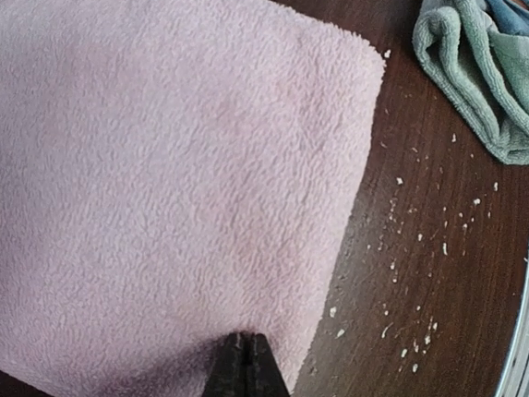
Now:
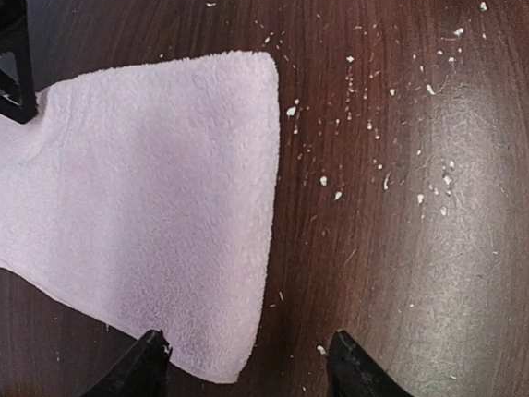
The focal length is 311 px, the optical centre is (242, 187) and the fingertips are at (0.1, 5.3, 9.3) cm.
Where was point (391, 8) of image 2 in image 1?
[442, 148]
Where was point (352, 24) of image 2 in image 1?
[411, 143]
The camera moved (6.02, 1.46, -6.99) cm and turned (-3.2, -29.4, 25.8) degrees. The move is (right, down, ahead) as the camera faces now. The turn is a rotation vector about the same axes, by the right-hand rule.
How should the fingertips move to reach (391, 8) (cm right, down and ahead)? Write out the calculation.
Same point in image 1: (442, 148)
Lens distortion: noticeable, but triangulation still works here
With the camera's turn undone = (442, 148) rotated by (3.2, 29.4, -25.8) degrees = (740, -106)
Disparity in x = 740 − 391 = 349 px
Pixels from centre = 740 − 242 = 498 px
Depth = (focal length × move right − pixels from centre × move ahead) / disparity = (311 × 6.02 − 498 × (-6.99)) / 349 = (1872.22 − (-3481.02)) / 349 = 5353.24 / 349 = 15.3 cm
Right of the camera ≈ 9.1 cm
Down from the camera ≈ -10.9 cm
From the fingertips = (right, down, depth) − fingertips = (9.1, -10.9, 15.3) − (0.1, 5.3, 9.3) = (9.0, -16.2, 6.0) cm
If I closed now, would that point be between the fingertips? no
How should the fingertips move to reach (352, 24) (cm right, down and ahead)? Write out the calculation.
Same point in image 1: (411, 143)
Lens distortion: noticeable, but triangulation still works here
With the camera's turn undone = (411, 143) rotated by (3.2, 29.4, -25.8) degrees = (657, -70)
Disparity in x = 657 − 352 = 305 px
Pixels from centre = 657 − 242 = 415 px
Depth = (focal length × move right − pixels from centre × move ahead) / disparity = (311 × 6.02 − 415 × (-6.99)) / 305 = (1872.22 − (-2900.85)) / 305 = 4773.07 / 305 = 15.6 cm
Right of the camera ≈ 6.4 cm
Down from the camera ≈ -9.5 cm
From the fingertips = (right, down, depth) − fingertips = (6.4, -9.5, 15.6) − (0.1, 5.3, 9.3) = (6.3, -14.8, 6.3) cm
If I closed now, would that point be between the fingertips? no
